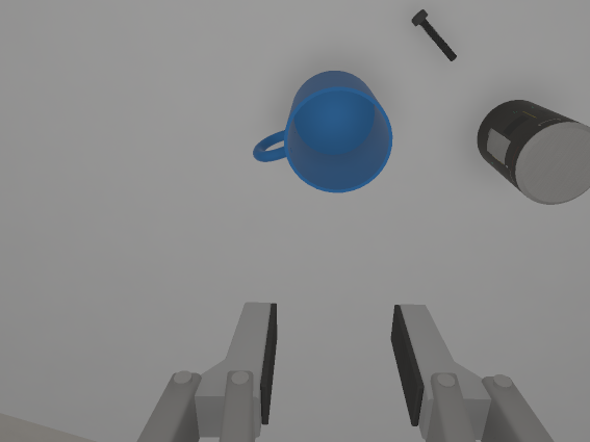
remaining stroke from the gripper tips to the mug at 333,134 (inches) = 13.4
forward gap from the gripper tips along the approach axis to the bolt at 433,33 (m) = 0.331
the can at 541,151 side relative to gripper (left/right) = right
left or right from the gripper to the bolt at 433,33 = right
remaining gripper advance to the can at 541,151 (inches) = 9.1
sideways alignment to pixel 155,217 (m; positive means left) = +0.191
